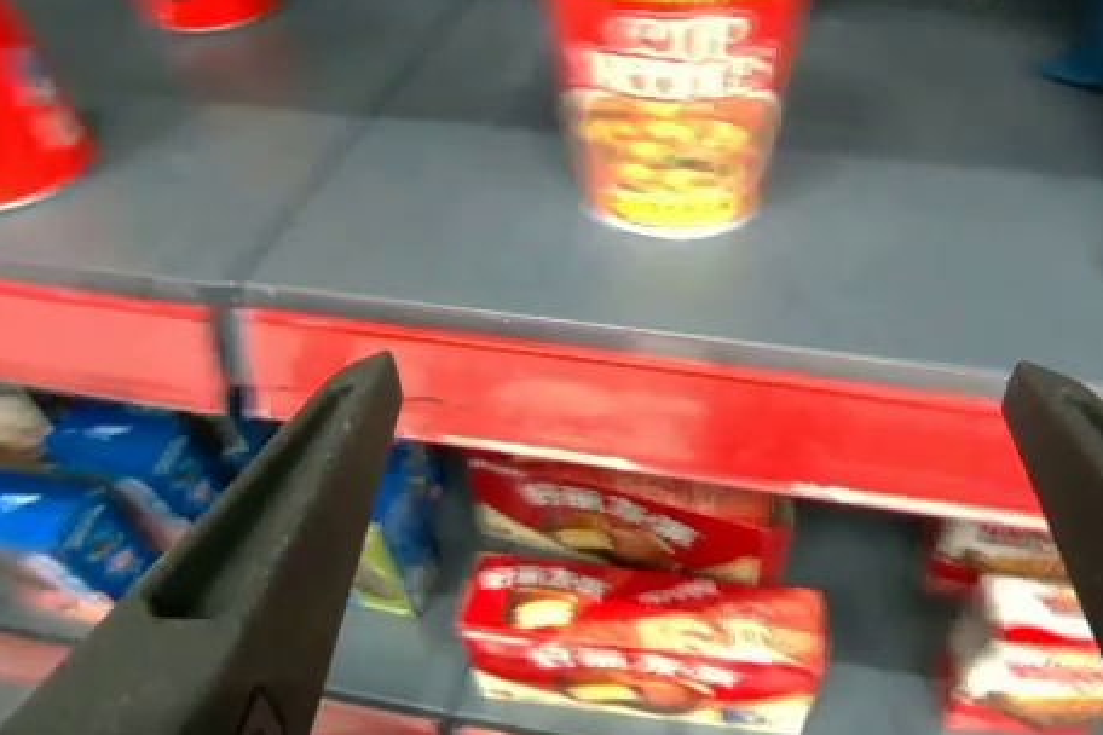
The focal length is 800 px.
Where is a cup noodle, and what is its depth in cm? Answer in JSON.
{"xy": [673, 646], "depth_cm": 52.2}
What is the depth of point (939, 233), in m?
0.314
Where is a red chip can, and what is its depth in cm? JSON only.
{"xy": [673, 39], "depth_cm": 24.8}
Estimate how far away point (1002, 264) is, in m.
0.301
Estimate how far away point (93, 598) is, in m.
0.595
